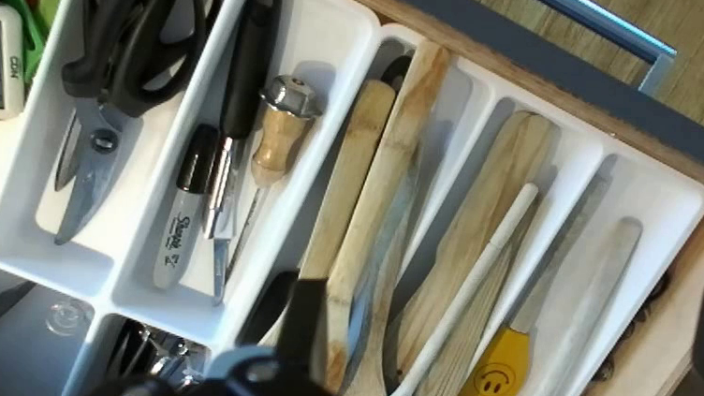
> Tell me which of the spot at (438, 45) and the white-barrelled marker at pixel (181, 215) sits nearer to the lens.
The spot at (438, 45).
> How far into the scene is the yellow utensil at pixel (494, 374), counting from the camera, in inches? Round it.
23 inches.
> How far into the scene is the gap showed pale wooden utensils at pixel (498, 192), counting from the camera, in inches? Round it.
21 inches.
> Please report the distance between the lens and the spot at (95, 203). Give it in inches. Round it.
21 inches.
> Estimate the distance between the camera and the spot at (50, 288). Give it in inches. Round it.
22 inches.
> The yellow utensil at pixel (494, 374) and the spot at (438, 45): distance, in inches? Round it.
12 inches.
